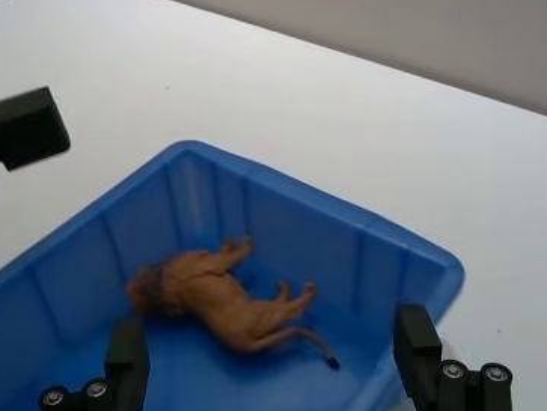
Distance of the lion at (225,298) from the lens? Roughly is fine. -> 12 inches
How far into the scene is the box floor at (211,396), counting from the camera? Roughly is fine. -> 12 inches
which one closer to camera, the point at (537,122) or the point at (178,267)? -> the point at (178,267)
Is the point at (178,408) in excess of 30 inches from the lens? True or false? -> false
